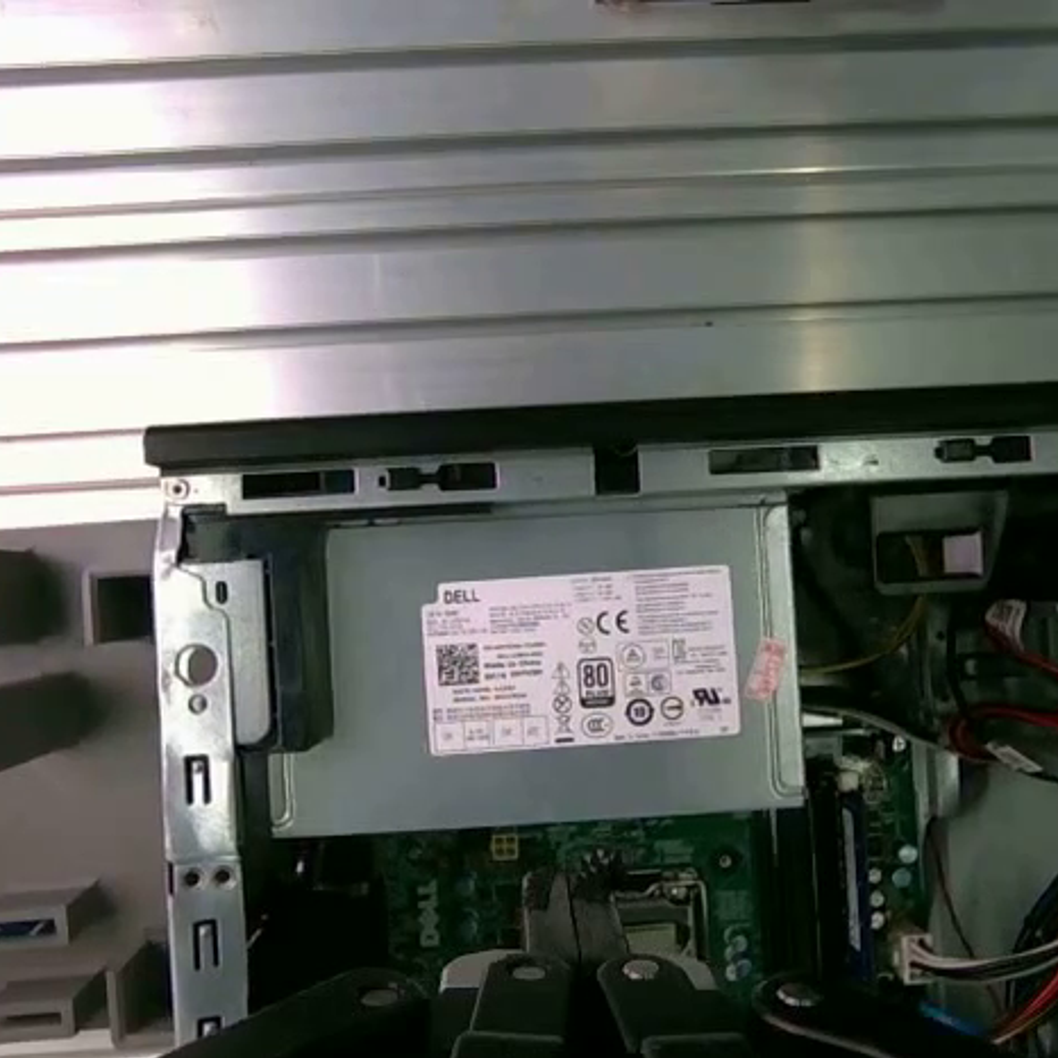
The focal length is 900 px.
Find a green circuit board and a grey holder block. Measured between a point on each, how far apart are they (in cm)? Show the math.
Green circuit board: at (689, 875), depth ≈ 36.1 cm
Grey holder block: at (53, 1009), depth ≈ 34.5 cm
Difference in the image plane ≈ 25.4 cm
Depth difference = 36.1 - 34.5 = 1.6 cm
Total distance = √(difference in the image plane² + depth difference²) = √(25.4² + 1.6²) = 25.5 cm
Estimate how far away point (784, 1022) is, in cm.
9.9
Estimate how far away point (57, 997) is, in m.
0.347
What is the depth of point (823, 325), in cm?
39.0
